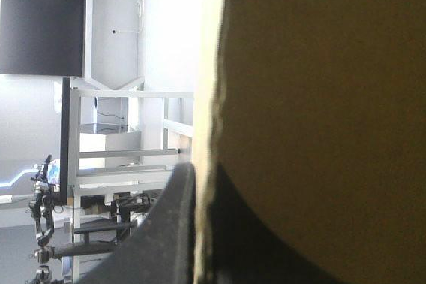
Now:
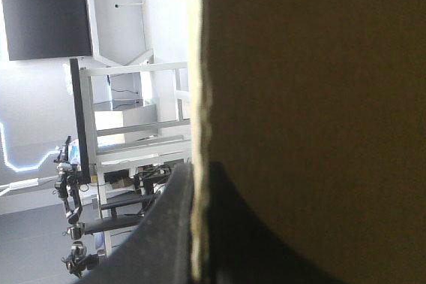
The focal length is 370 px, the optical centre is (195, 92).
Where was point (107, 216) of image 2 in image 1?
[79, 241]
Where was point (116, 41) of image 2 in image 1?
[108, 66]
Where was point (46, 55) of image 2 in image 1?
[37, 71]
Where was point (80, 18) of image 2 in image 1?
[76, 39]
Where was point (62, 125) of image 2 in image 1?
[43, 143]
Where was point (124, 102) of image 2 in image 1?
[109, 126]
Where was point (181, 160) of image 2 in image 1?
[161, 190]
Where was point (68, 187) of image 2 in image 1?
[42, 207]
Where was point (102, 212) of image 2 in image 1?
[74, 236]
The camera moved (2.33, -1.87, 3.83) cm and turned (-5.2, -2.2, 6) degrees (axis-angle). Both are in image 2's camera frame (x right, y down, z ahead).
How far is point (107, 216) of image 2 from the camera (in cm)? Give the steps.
Match in image 1: (79, 241)
Lens distortion: small
Without the rotation = (79, 241) rotated by (5.2, 2.2, -6) degrees = (112, 212)
Shift in x = 112 - 107 = 5 px, too small to triangulate
Depth ≈ 269.7 cm
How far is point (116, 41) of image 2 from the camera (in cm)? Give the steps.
Match in image 1: (108, 66)
Lens distortion: small
Without the rotation = (108, 66) rotated by (5.2, 2.2, -6) degrees = (118, 41)
Shift in x = 118 - 116 = 2 px, too small to triangulate
Depth ≈ 514.1 cm
